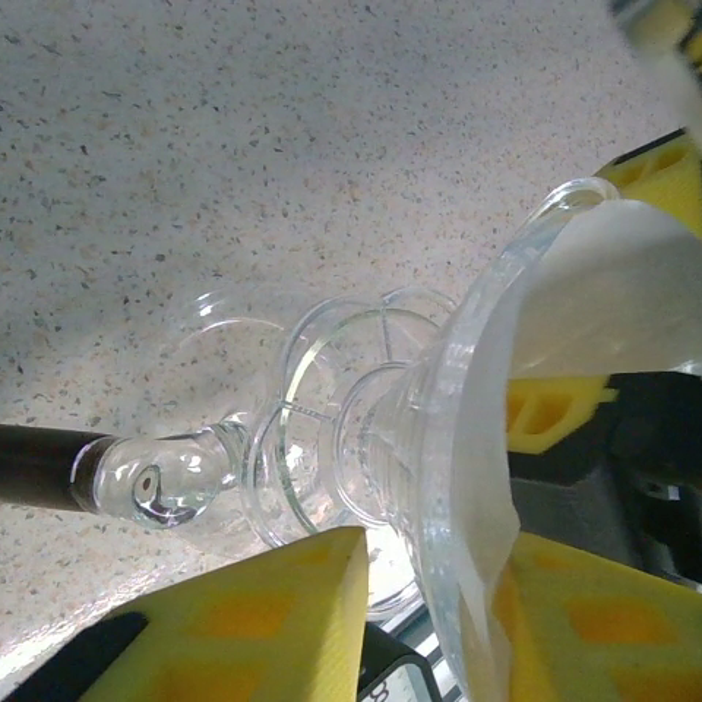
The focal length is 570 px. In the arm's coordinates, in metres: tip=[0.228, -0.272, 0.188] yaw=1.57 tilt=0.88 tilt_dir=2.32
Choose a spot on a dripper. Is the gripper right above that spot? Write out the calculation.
Dripper: pixel (458, 380)
Where the gripper would land: (428, 559)
Gap right in the picture ≈ -0.001 m
Gap up in the picture ≈ 0.029 m
Picture right, in the arm's axes = (cos(yaw), sin(yaw)) = (cos(1.57), sin(1.57)) = (0.001, 1.000)
Picture up, in the arm's axes = (-sin(yaw), cos(yaw)) = (-1.000, 0.001)
Move = gap right × picture right + gap up × picture up = -0.001 × (0.001, 1.000) + 0.029 × (-1.000, 0.001) = (-0.029, -0.001) m
Target = tip + move = (0.228, -0.272) + (-0.029, -0.001) = (0.199, -0.273) m
Distance to move = √((-0.029)² + (-0.001)²) = 0.029 m
Lined up (within 0.02 m)? 0.029 ≥ 0.02, so no
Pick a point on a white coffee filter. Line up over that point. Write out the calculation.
White coffee filter: pixel (626, 293)
Where the gripper would land: (428, 559)
Gap right in the picture ≈ 0.057 m
Gap up in the picture ≈ 0.051 m
Picture right, in the arm's axes = (cos(yaw), sin(yaw)) = (cos(1.57), sin(1.57)) = (0.001, 1.000)
Picture up, in the arm's axes = (-sin(yaw), cos(yaw)) = (-1.000, 0.001)
Move = gap right × picture right + gap up × picture up = 0.057 × (0.001, 1.000) + 0.051 × (-1.000, 0.001) = (-0.051, 0.057) m
Target = tip + move = (0.228, -0.272) + (-0.051, 0.057) = (0.177, -0.215) m
Distance to move = √((-0.051)² + 0.057²) = 0.076 m
Lined up before moving (within 0.02 m)? 0.076 ≥ 0.02, so no
